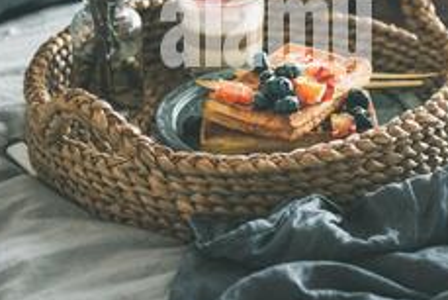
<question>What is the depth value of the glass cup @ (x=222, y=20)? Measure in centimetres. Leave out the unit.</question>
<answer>186.4</answer>
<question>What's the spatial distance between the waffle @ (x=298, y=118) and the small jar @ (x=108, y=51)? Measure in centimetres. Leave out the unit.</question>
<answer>22.2</answer>
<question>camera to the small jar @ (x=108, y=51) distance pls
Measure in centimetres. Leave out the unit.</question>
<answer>181.8</answer>
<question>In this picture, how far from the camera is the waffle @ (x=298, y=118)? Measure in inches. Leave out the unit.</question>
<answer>66.7</answer>
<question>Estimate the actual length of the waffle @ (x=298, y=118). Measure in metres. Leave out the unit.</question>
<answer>0.150</answer>
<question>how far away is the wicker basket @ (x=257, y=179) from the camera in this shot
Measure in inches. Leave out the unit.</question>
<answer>63.5</answer>
